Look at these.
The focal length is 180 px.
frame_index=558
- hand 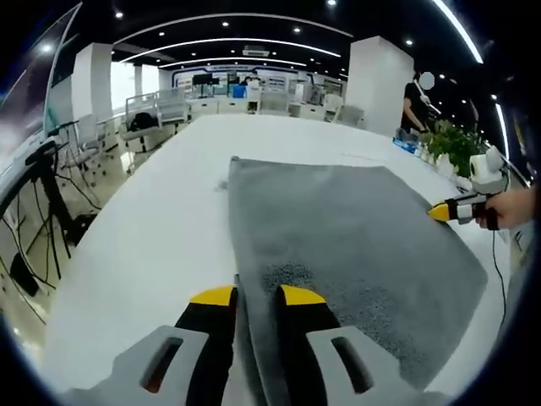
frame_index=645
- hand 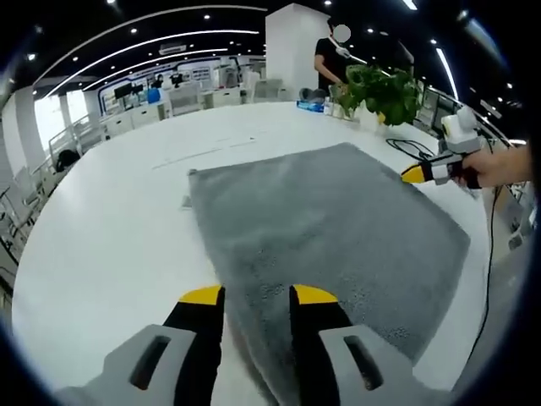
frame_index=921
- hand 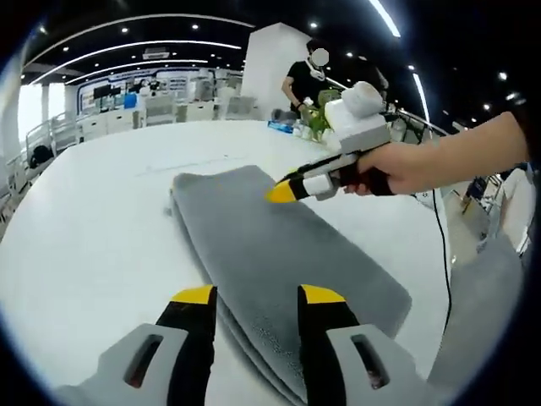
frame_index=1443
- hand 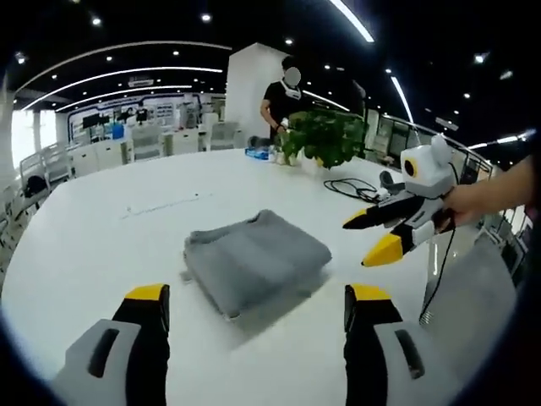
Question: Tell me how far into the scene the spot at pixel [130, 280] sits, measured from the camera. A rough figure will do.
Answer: 20 cm

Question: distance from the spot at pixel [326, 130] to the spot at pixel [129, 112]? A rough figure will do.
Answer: 646 cm

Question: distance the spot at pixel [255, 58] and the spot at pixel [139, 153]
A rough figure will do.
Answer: 272 cm

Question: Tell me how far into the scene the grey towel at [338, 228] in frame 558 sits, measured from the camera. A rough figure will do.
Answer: 18 cm

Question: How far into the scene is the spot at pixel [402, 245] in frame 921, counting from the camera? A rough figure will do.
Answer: 26 cm

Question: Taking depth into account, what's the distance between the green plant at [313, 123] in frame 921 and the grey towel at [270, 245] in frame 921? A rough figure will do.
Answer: 65 cm

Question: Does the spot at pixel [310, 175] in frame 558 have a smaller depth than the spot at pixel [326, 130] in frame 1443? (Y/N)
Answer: Y

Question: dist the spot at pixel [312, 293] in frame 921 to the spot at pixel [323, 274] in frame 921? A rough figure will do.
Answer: 9 cm

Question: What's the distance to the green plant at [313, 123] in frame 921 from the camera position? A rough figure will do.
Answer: 68 cm

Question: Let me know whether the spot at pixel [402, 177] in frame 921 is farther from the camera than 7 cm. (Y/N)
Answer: Y

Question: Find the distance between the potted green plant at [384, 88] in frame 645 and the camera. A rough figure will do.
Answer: 43 cm

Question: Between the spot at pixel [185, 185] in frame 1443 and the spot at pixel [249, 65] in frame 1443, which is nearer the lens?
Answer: the spot at pixel [185, 185] in frame 1443

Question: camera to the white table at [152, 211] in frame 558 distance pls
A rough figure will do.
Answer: 19 cm

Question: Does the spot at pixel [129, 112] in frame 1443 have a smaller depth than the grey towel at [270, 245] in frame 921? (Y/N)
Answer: N

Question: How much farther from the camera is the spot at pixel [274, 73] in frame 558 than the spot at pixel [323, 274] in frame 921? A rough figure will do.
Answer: 487 cm

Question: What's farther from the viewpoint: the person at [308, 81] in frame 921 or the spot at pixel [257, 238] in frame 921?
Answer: the person at [308, 81] in frame 921

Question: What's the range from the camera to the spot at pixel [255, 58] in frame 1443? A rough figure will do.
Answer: 262 cm

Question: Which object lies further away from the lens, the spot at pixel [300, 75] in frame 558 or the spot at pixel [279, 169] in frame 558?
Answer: the spot at pixel [300, 75] in frame 558

